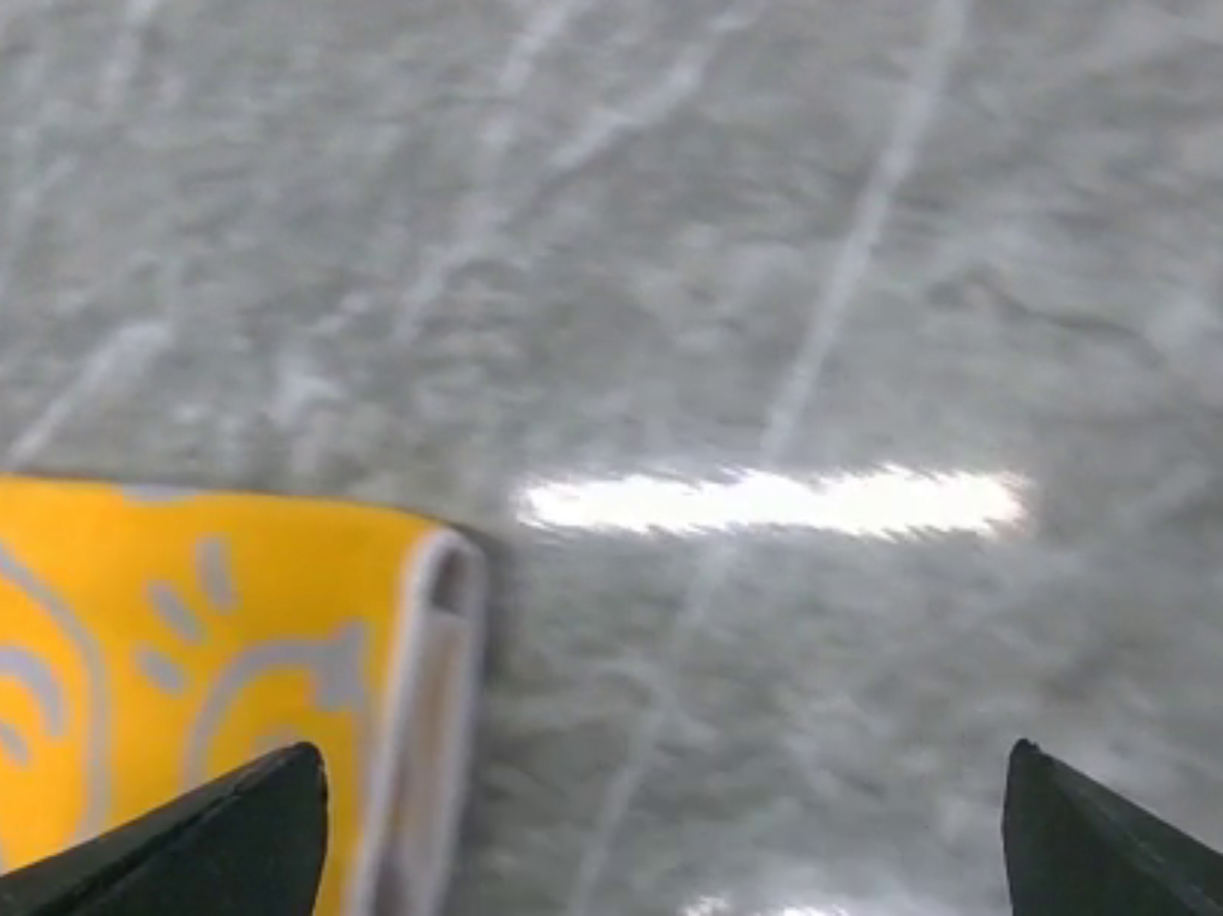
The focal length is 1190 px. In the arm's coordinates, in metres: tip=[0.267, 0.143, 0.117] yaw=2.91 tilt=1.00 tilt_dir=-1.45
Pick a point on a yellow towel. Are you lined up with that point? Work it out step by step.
Yellow towel: pixel (52, 653)
Where the gripper would land if lowered vertically: (930, 740)
Gap right in the picture ≈ -0.259 m
Gap up in the picture ≈ 0.020 m
Picture right, in the arm's axes = (cos(yaw), sin(yaw)) = (cos(2.91), sin(2.91)) = (-0.973, 0.230)
Picture up, in the arm's axes = (-sin(yaw), cos(yaw)) = (-0.230, -0.973)
Move = gap right × picture right + gap up × picture up = -0.259 × (-0.973, 0.230) + 0.020 × (-0.230, -0.973) = (0.247, -0.079) m
Target = tip + move = (0.267, 0.143) + (0.247, -0.079) = (0.514, 0.064) m
Length of the move = √(0.247² + (-0.079)²) = 0.259 m
Lined up (within 0.02 m)? 0.259 ≥ 0.02, so no
